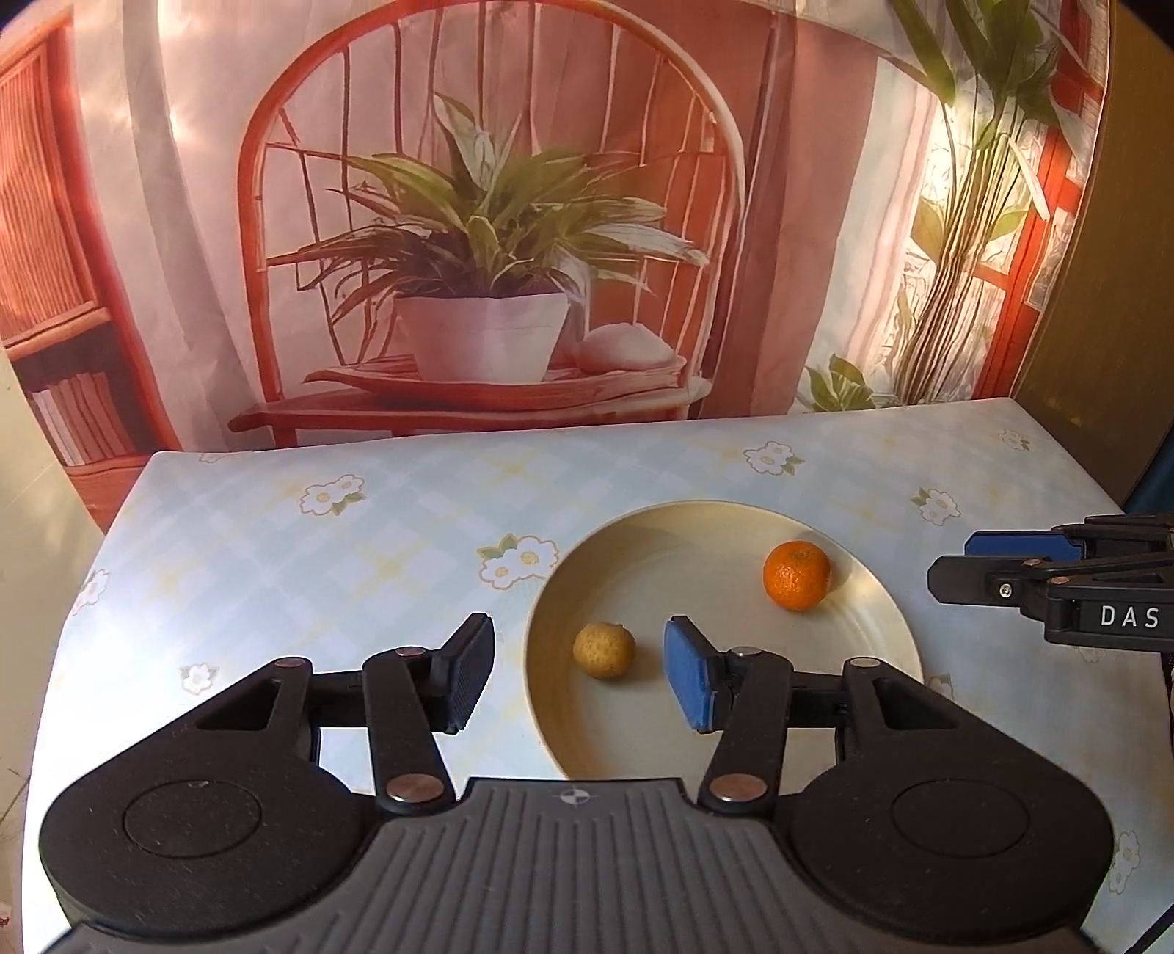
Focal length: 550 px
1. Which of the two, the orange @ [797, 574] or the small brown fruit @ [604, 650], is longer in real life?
orange
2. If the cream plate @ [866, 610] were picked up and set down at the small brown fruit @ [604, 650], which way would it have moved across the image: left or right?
left
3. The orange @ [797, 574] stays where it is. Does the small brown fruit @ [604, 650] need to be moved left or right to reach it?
right
